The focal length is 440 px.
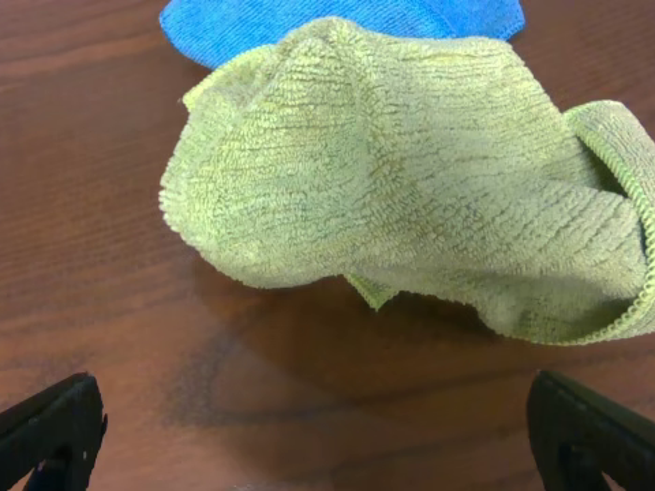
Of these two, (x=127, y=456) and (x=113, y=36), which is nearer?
(x=127, y=456)

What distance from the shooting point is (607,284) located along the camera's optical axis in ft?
0.366

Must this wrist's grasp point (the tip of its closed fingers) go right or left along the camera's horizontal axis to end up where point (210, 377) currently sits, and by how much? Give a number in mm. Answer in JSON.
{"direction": "left", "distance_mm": 43}

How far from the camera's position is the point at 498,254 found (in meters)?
0.109

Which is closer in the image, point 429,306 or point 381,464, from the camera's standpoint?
point 381,464

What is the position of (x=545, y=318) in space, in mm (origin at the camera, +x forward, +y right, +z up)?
(133, 64, -21)

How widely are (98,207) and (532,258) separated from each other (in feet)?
0.651

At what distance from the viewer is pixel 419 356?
18.0 cm

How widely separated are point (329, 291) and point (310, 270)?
74 millimetres

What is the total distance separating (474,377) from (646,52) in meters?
0.207

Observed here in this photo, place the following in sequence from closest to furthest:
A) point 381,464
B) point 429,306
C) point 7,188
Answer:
point 381,464 < point 429,306 < point 7,188

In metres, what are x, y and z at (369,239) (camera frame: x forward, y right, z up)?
(0.112, 0.010, 0.002)

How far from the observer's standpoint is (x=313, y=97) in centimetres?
10.7

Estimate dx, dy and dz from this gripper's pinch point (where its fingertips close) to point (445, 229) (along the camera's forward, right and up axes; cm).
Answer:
(1.3, 3.3, 3.8)

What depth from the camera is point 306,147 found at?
110mm

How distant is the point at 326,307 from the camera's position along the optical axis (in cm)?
19.0

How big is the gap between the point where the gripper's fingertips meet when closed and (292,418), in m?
0.084

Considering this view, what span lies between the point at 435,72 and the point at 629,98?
0.579ft

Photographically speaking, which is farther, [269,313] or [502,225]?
[269,313]

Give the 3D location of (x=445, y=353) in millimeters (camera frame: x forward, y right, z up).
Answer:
(180, 47, -44)

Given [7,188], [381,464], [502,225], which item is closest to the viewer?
[502,225]

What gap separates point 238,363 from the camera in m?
0.182

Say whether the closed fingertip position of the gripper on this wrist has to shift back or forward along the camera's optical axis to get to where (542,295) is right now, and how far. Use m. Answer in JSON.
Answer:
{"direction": "forward", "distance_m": 0.031}

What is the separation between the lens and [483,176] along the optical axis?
4.33 inches

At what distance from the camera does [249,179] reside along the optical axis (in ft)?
0.372

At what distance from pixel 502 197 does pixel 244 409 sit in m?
0.125

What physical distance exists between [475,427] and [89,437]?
13.4 cm
